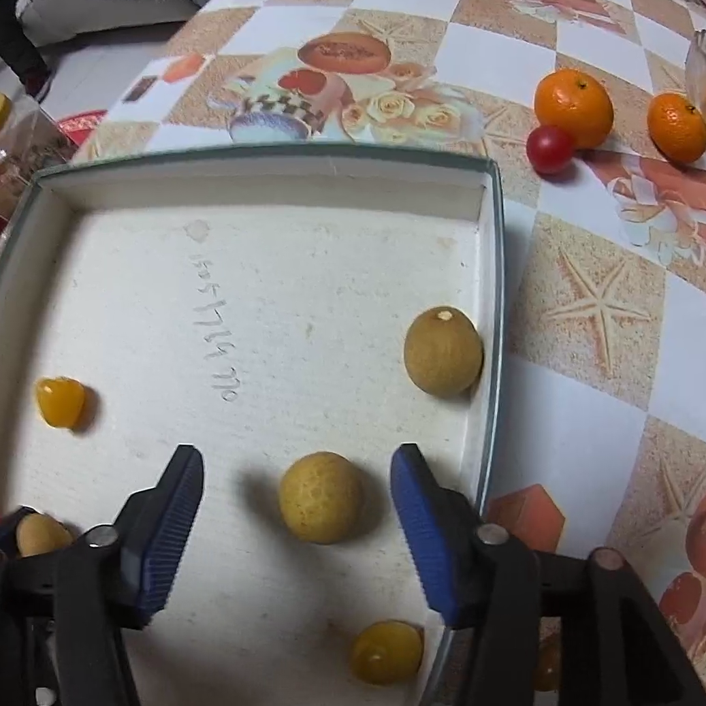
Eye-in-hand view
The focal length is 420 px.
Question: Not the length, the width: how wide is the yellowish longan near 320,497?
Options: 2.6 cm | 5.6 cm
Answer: 2.6 cm

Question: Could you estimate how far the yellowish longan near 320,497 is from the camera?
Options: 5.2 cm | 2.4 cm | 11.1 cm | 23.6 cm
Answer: 11.1 cm

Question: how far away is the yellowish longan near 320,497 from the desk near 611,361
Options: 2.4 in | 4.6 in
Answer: 4.6 in

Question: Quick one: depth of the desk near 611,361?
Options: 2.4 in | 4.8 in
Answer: 4.8 in

